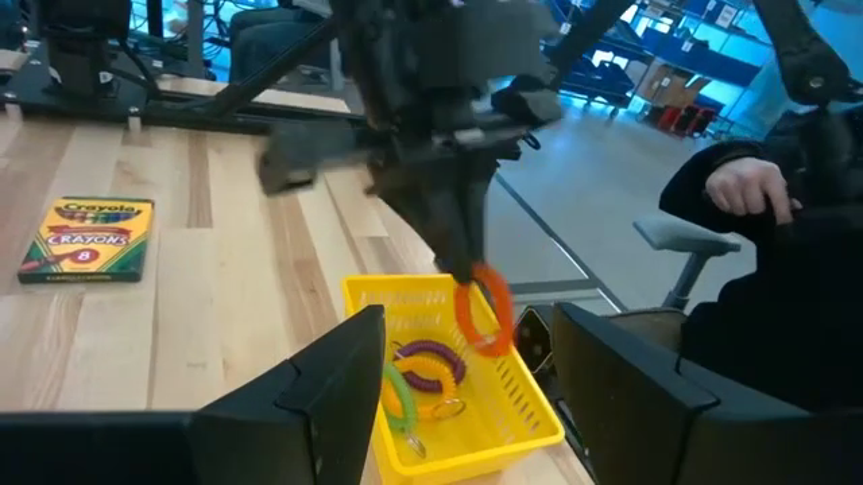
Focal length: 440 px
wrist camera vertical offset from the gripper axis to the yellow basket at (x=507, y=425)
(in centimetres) It's 16.5 cm down.
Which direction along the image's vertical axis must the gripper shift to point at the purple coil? Needs to go down.
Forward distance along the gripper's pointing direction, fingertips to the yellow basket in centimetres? It's 14.6 cm.
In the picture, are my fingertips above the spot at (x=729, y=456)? Yes.
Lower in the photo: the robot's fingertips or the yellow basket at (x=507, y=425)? The yellow basket at (x=507, y=425) is lower in the photo.
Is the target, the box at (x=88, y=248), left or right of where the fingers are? Left.
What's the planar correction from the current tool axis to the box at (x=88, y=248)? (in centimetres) It's 28.1 cm left and 6.1 cm down in the gripper's frame.
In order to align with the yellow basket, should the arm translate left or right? For the yellow basket, it's right.
